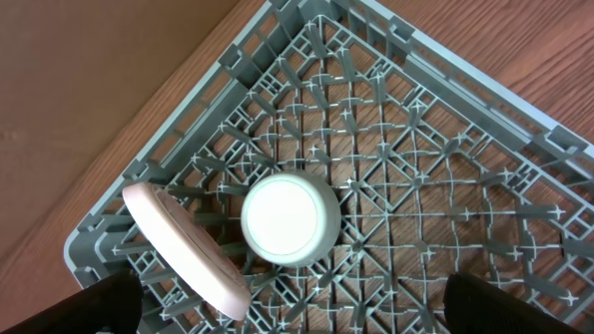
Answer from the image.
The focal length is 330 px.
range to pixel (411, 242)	16 inches.
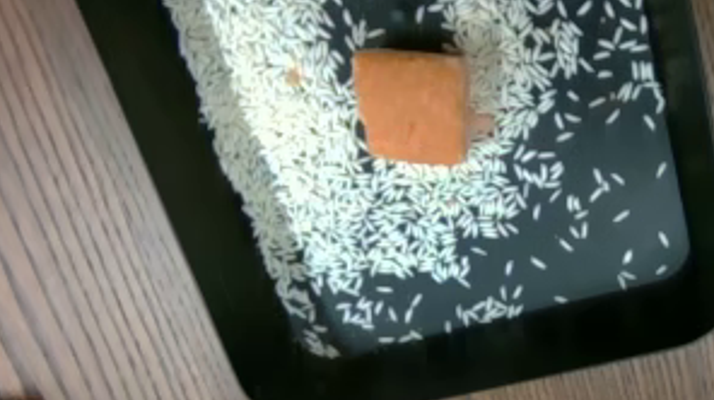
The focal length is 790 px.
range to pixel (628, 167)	11 inches.
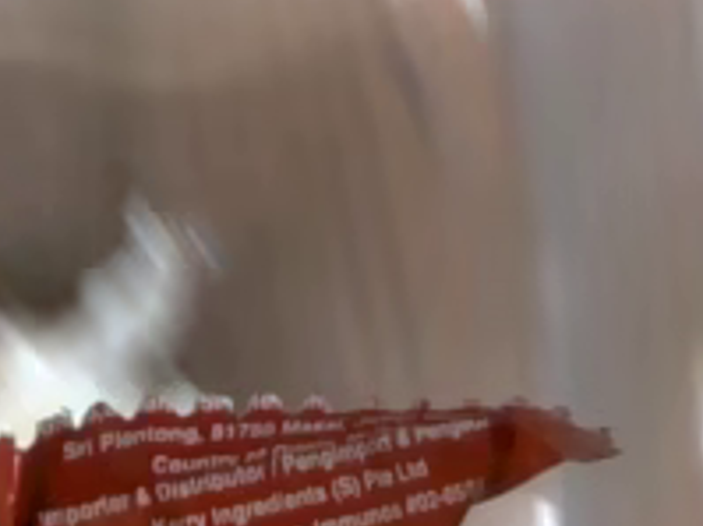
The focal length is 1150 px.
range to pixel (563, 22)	12 inches.
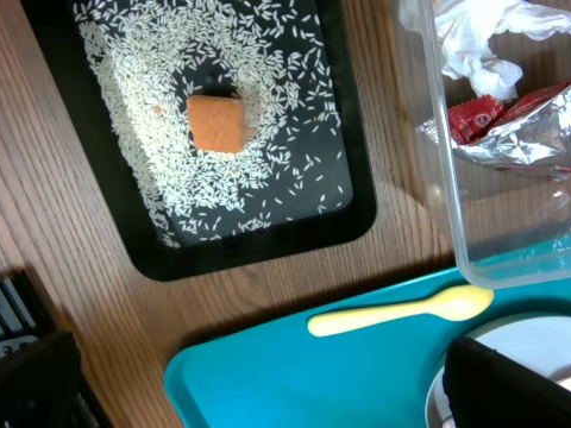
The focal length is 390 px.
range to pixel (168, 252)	13 inches.
